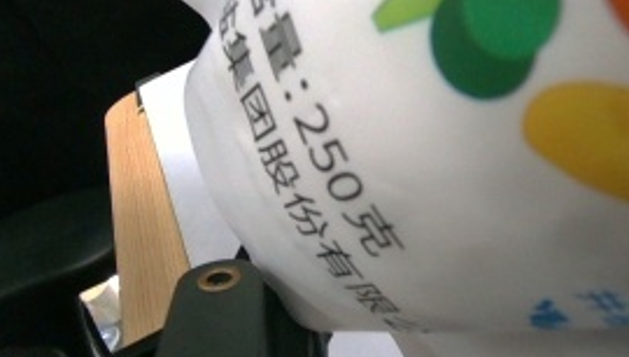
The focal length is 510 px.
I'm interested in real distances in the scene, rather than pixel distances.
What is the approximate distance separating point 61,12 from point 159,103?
890mm

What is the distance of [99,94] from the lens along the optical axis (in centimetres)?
119.1

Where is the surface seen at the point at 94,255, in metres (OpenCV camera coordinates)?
(-0.122, 0.043, 0.304)

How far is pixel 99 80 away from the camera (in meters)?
1.175

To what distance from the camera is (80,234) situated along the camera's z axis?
320 mm

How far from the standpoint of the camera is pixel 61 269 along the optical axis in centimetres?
30.6

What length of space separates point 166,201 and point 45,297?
0.103 metres

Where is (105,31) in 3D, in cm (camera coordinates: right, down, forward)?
(-43.6, -31.2, 112.5)

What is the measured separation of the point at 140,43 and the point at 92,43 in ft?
0.313

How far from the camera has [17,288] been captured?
1.004 ft

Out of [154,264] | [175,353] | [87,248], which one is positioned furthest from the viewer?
[87,248]

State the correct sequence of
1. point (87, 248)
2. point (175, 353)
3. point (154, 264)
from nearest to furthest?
1. point (175, 353)
2. point (154, 264)
3. point (87, 248)

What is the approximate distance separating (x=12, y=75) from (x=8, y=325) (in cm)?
95.7

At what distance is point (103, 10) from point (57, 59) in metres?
0.142

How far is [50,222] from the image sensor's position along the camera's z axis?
33.6 centimetres

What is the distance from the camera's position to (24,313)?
30.9cm

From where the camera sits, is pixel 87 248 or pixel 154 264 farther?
pixel 87 248

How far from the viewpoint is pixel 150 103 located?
0.343 meters

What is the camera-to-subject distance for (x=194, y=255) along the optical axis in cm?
22.8

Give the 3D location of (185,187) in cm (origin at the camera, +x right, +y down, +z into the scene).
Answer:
(-6.3, 0.4, 26.3)

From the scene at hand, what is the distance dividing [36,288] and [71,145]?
1.014m
